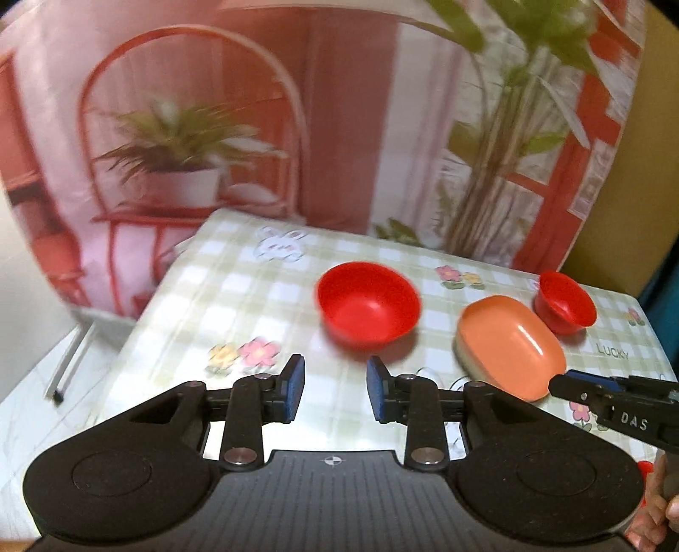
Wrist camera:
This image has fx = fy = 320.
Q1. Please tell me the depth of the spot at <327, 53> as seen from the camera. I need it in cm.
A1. Roughly 31.3 cm.

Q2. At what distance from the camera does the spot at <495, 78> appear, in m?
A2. Roughly 0.298 m from the viewpoint.

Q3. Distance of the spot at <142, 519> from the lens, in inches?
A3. Somewhere near 1.3 in.

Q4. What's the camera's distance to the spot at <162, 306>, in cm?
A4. The spot at <162, 306> sits about 34.6 cm away.

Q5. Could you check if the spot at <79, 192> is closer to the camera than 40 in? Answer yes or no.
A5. Yes.

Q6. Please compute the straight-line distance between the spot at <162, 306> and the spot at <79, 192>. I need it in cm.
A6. I'd say 37.4 cm.

